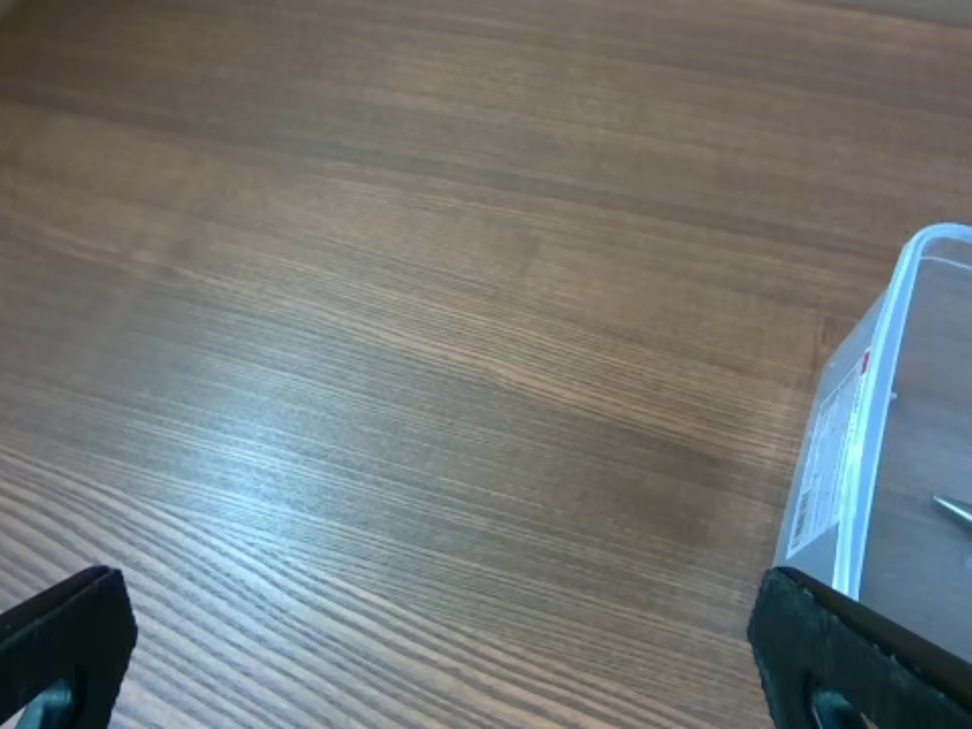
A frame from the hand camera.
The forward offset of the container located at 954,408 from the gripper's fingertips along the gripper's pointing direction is 22 cm.
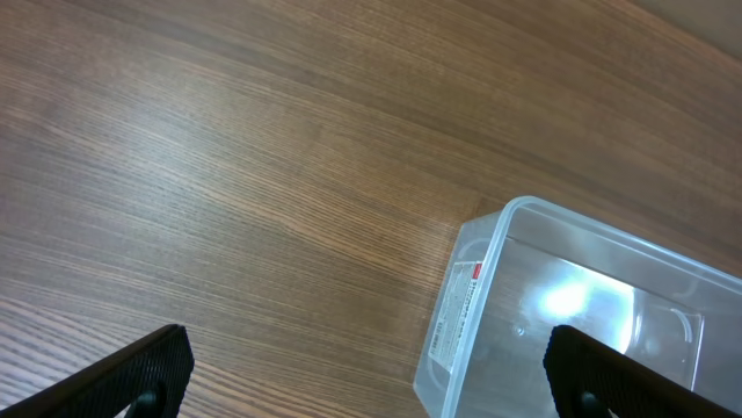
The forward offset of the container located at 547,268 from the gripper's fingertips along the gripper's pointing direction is 23 cm.
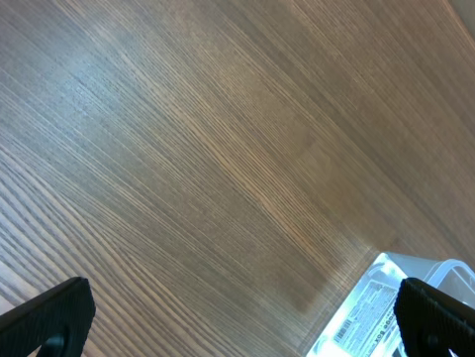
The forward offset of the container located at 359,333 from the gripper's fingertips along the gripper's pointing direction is 14 cm.
